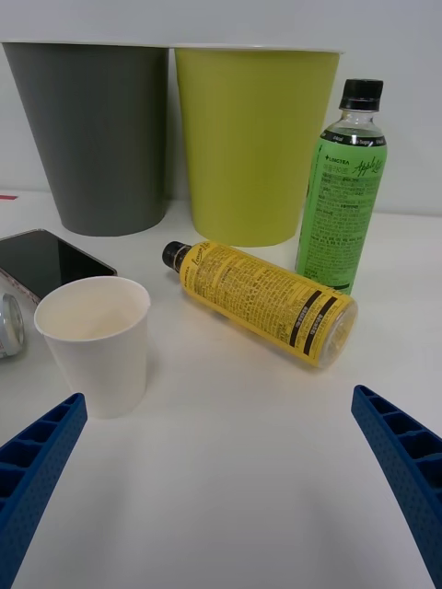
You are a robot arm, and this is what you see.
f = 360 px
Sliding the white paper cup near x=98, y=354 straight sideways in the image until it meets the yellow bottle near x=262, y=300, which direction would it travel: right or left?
right
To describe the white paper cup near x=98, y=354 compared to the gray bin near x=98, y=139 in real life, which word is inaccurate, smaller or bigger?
bigger
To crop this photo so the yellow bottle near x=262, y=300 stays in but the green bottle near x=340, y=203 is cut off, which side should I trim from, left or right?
right
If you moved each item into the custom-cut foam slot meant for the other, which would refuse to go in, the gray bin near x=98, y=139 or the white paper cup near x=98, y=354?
the gray bin
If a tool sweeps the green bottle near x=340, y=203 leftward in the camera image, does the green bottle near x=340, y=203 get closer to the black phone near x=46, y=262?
yes
